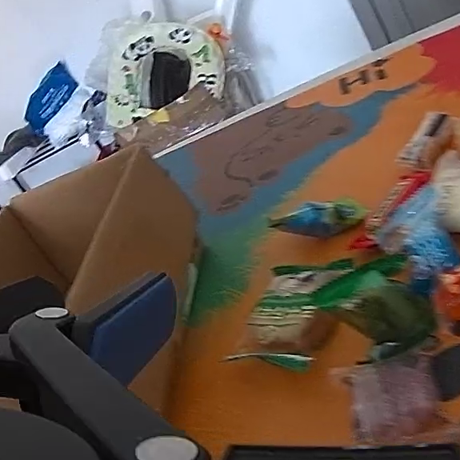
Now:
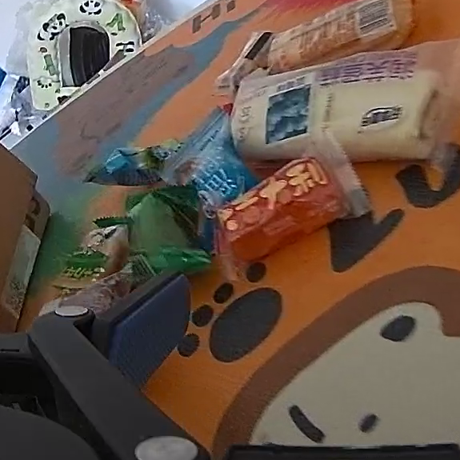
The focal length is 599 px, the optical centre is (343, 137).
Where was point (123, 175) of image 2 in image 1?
[312, 227]
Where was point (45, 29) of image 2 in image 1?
[131, 49]
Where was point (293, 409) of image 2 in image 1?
out of view
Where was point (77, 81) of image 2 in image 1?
[153, 103]
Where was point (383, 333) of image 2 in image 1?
out of view
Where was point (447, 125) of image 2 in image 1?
out of view
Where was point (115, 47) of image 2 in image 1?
[197, 77]
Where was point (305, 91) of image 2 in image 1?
out of view
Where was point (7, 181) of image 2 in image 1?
[175, 212]
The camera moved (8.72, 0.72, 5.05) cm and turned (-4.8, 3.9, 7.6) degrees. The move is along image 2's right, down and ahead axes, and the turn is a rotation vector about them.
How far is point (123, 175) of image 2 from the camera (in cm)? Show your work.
Match in image 1: (312, 227)
Lens distortion: too large to triangulate
Depth ≈ 33.4 cm
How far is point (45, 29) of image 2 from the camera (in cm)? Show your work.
Match in image 1: (131, 49)
Lens distortion: too large to triangulate
Depth ≈ 155.0 cm
